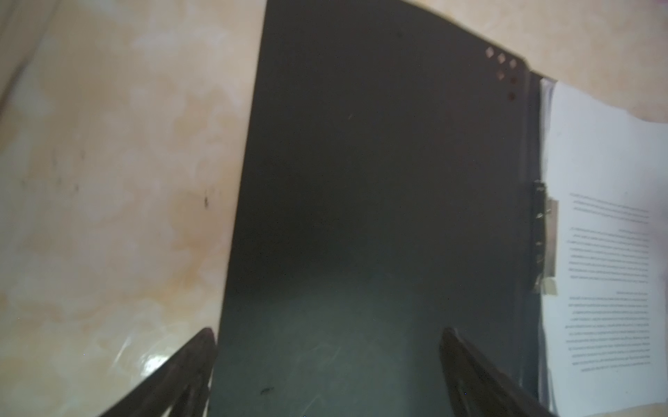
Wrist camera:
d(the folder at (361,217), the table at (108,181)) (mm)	141
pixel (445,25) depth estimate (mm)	194
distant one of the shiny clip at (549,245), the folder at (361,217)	shiny clip
